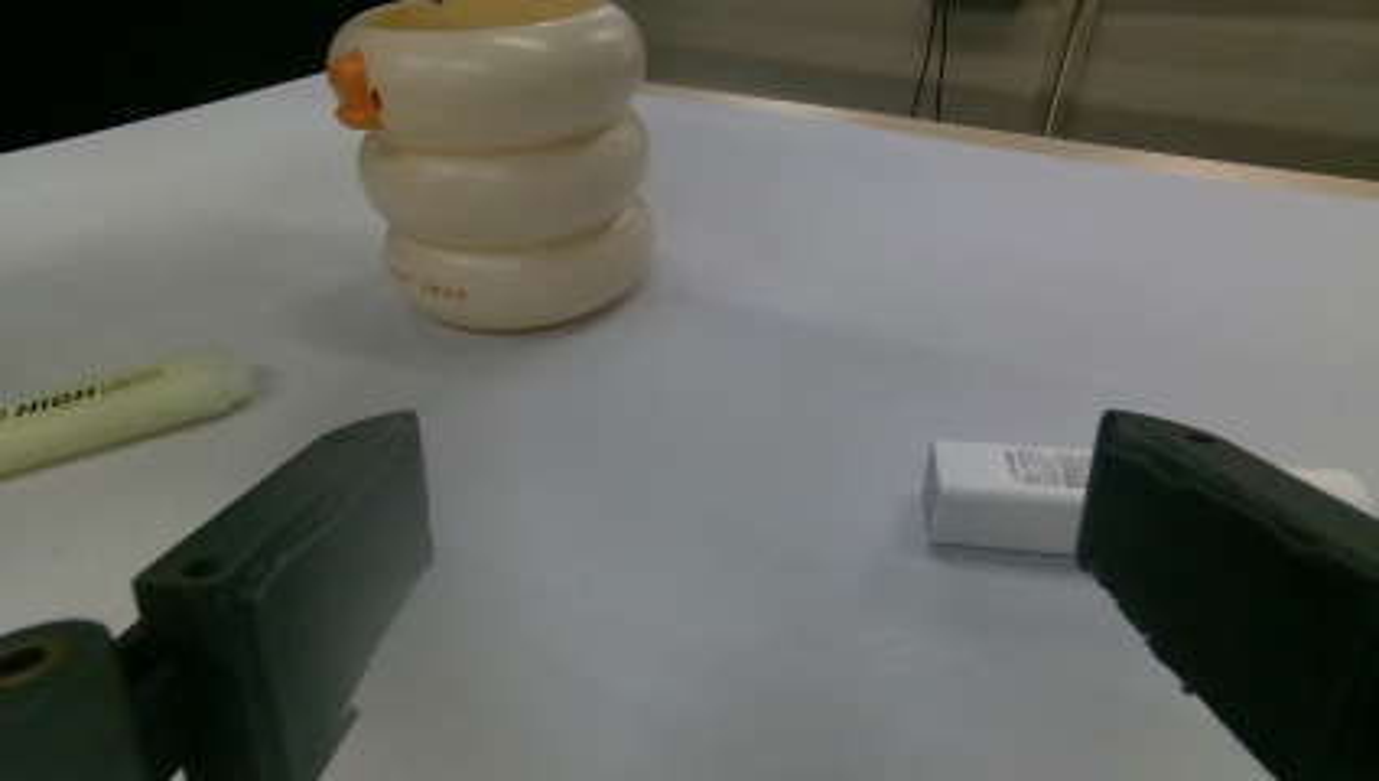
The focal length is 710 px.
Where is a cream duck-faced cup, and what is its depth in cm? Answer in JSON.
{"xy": [486, 86], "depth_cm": 19.9}
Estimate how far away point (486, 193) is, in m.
0.22
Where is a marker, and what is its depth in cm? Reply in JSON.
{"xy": [108, 411], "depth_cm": 20.4}
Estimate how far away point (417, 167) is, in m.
0.22
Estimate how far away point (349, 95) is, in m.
0.20
